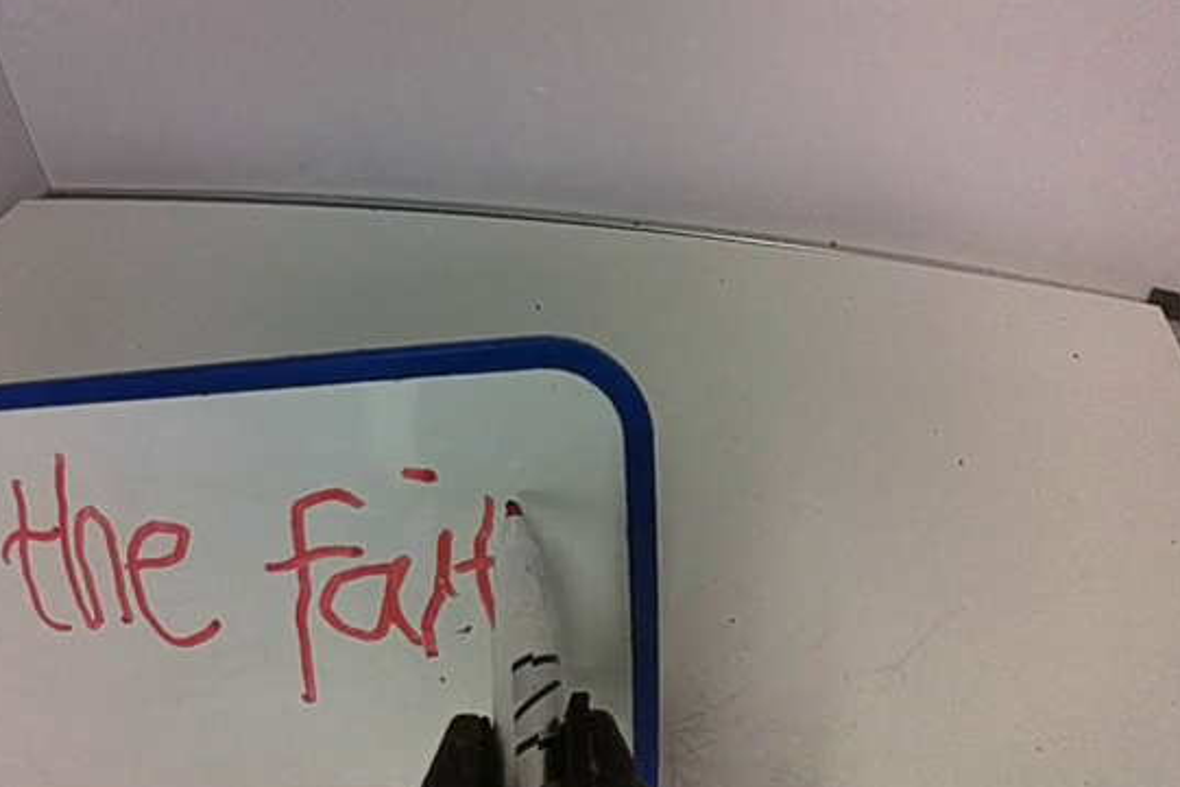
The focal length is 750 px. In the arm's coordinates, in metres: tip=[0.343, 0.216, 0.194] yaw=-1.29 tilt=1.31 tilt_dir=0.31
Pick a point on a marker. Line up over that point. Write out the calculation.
Marker: pixel (531, 698)
Where the gripper would land: (543, 747)
Gap right in the picture ≈ -0.001 m
Gap up in the picture ≈ 0.002 m
Picture right, in the arm's axes = (cos(yaw), sin(yaw)) = (cos(-1.29), sin(-1.29)) = (0.277, -0.961)
Picture up, in the arm's axes = (-sin(yaw), cos(yaw)) = (0.961, 0.277)
Move = gap right · picture right + gap up · picture up = -0.001 · (0.277, -0.961) + 0.002 · (0.961, 0.277) = (0.002, 0.002) m
Goal = tip + move = (0.343, 0.216) + (0.002, 0.002) = (0.345, 0.218) m
Distance to move = √(0.002² + 0.002²) = 0.003 m
Lined up before the move (within 0.02 m)? 0.003 < 0.02, so yes
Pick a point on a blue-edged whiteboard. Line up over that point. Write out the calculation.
Blue-edged whiteboard: pixel (197, 683)
Where the gripper would land: (543, 747)
Gap right in the picture ≈ -0.089 m
Gap up in the picture ≈ 0.035 m
Picture right, in the arm's axes = (cos(yaw), sin(yaw)) = (cos(-1.29), sin(-1.29)) = (0.277, -0.961)
Picture up, in the arm's axes = (-sin(yaw), cos(yaw)) = (0.961, 0.277)
Move = gap right · picture right + gap up · picture up = -0.089 · (0.277, -0.961) + 0.035 · (0.961, 0.277) = (0.009, 0.095) m
Goal = tip + move = (0.343, 0.216) + (0.009, 0.095) = (0.352, 0.311) m
Distance to move = √(0.009² + 0.095²) = 0.095 m
Lined up before the move (within 0.02 m)? 0.095 ≥ 0.02, so no
